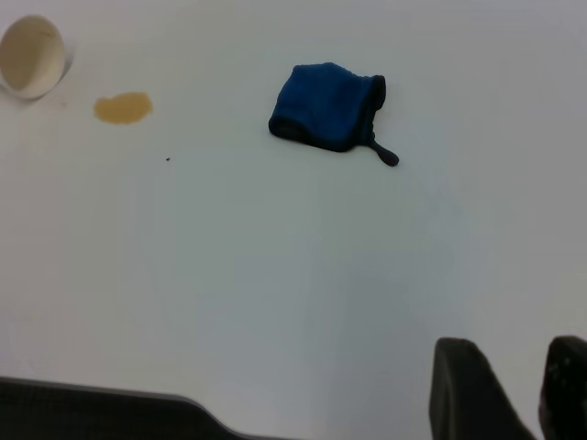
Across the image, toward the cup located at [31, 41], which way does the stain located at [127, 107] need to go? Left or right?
left
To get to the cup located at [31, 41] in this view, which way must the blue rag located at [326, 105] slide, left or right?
left
